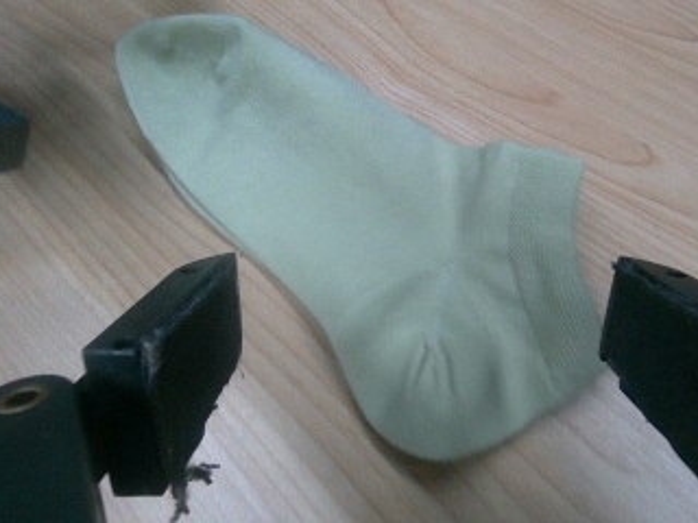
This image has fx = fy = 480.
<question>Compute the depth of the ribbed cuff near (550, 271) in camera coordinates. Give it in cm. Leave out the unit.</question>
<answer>13.4</answer>
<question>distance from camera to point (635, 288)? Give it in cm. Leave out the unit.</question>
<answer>8.2</answer>
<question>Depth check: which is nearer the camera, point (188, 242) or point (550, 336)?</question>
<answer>point (550, 336)</answer>
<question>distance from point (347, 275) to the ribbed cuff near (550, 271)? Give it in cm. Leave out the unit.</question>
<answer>6.3</answer>
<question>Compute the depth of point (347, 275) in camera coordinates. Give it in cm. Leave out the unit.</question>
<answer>15.7</answer>
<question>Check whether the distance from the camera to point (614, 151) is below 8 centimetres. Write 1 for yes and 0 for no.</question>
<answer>0</answer>
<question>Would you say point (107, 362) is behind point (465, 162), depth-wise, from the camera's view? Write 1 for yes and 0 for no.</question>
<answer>0</answer>
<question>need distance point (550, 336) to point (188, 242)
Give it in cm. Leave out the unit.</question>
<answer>12.4</answer>
